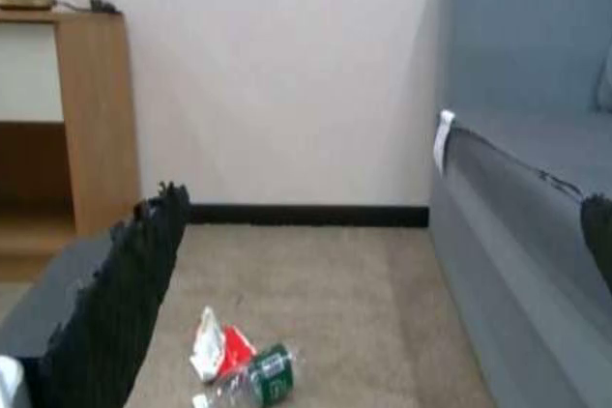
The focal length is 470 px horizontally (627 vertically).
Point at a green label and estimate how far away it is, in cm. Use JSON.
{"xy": [273, 371], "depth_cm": 72.1}
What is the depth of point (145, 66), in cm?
127.8
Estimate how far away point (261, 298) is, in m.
1.030
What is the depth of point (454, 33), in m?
1.109
